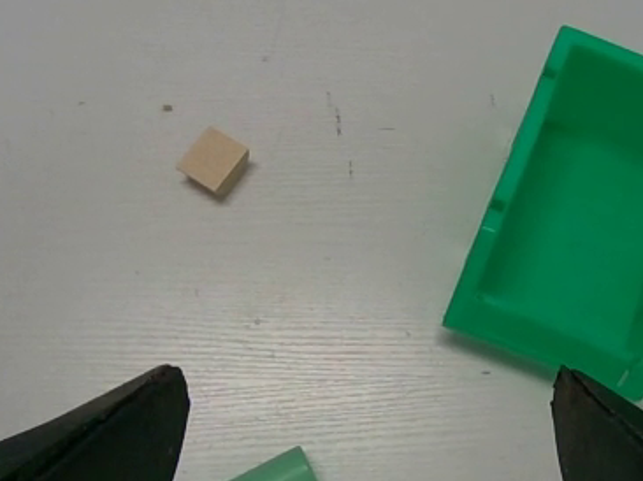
If the image gets a direction arrow showing which way the block seen at (215, 162) must move to reach the gripper, does it point left or right?
a. right
b. left
a.
Where, right or left, would the glossy green plastic bin seen at (585, 276) be in a top-bottom flipped copy of the picture?
a. right
b. left
a.
